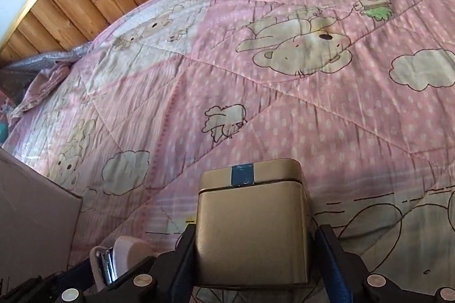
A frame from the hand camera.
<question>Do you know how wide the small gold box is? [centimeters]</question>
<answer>5 centimeters</answer>
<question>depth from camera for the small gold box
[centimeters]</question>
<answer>10 centimeters</answer>
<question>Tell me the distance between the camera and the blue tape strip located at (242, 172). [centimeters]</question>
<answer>11 centimeters</answer>
